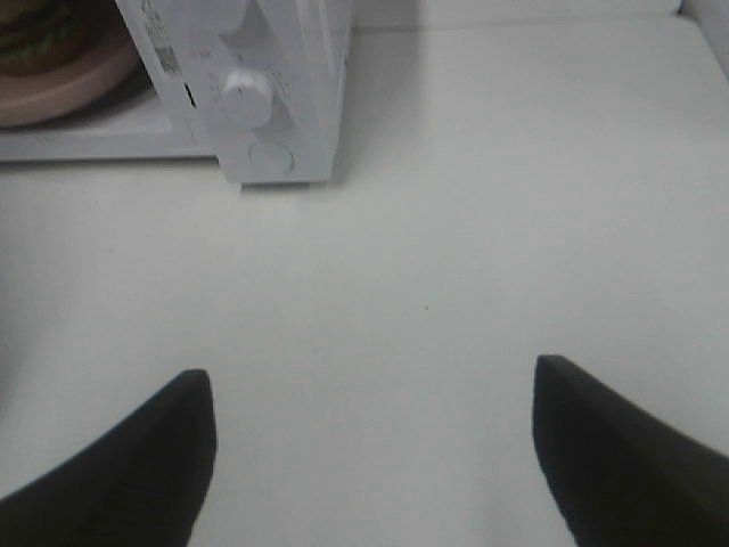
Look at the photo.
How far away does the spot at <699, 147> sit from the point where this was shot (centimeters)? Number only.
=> 49.0
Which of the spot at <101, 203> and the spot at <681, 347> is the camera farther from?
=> spot at <101, 203>
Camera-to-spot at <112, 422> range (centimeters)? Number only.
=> 38.5
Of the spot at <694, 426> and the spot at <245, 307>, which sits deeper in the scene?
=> spot at <245, 307>
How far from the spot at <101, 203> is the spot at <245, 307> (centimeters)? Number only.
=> 18.6
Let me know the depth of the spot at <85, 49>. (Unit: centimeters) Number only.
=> 55.8
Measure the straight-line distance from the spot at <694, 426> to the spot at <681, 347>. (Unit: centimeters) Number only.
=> 5.5
